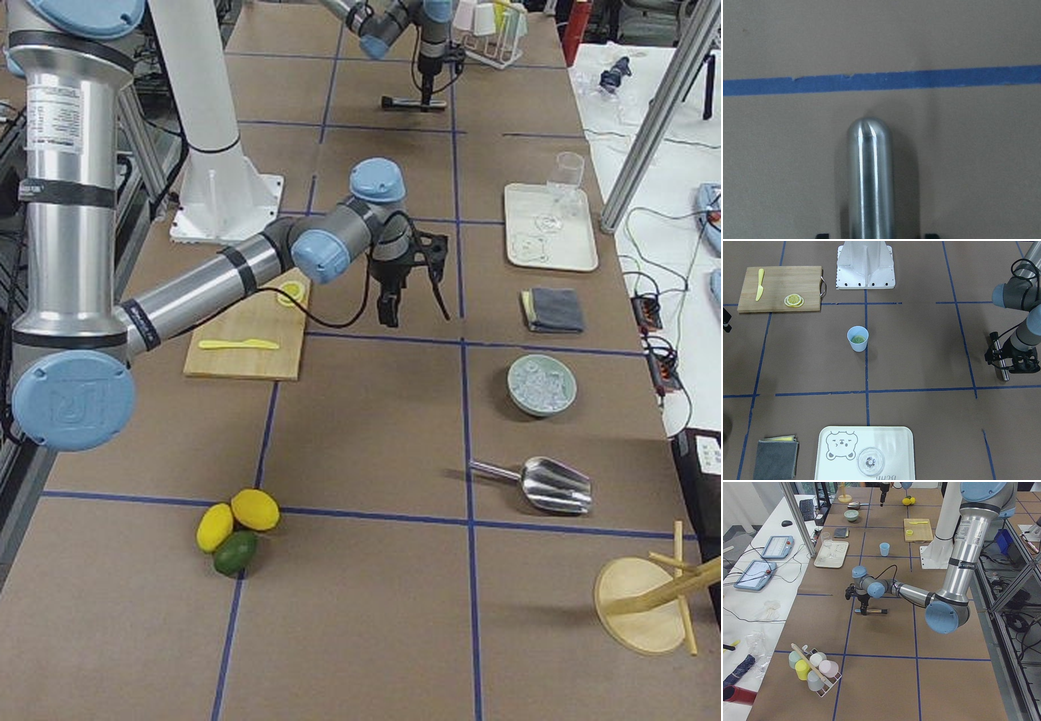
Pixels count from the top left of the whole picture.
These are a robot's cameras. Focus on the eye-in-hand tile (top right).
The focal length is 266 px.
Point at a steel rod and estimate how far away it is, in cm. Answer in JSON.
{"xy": [869, 181], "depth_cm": 13.8}
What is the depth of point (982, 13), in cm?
14.2
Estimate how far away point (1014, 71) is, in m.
0.14
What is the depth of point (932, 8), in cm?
14.5
